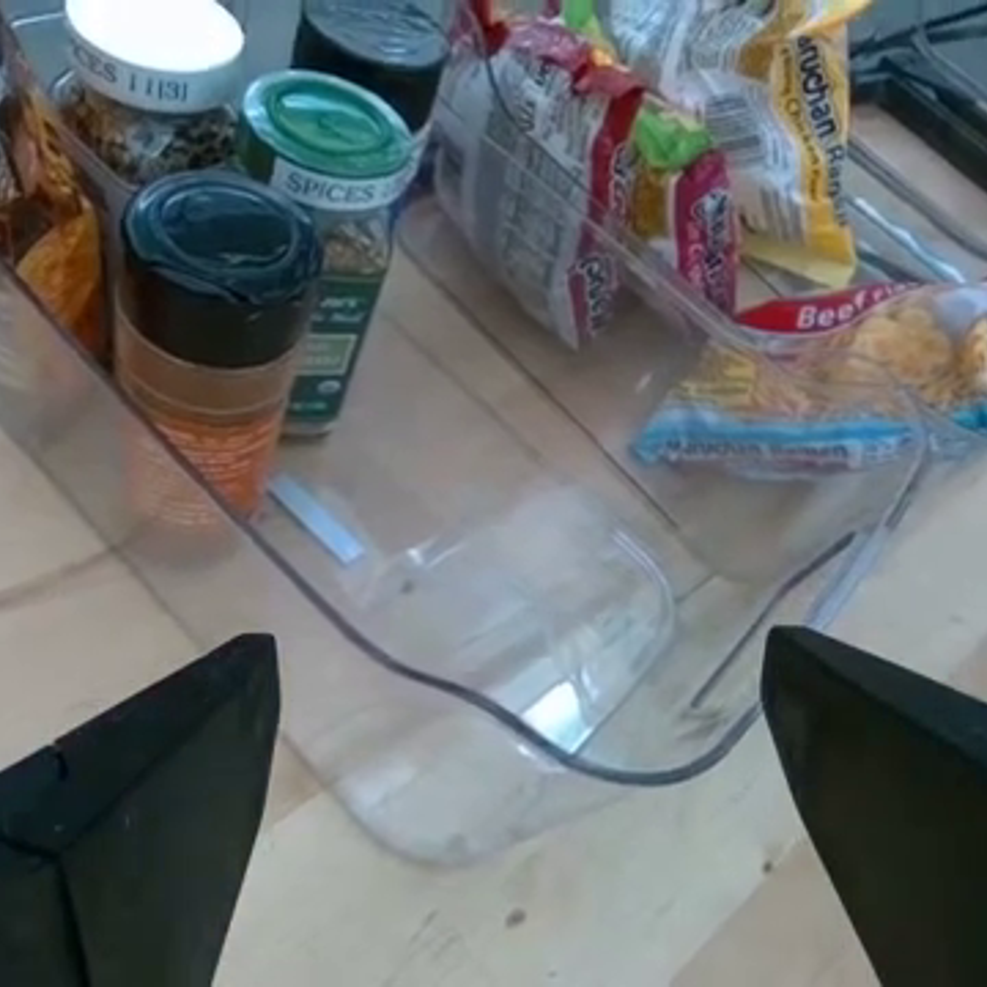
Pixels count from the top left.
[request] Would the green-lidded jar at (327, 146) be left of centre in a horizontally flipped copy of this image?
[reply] no
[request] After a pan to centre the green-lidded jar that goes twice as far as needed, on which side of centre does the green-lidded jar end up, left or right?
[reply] right
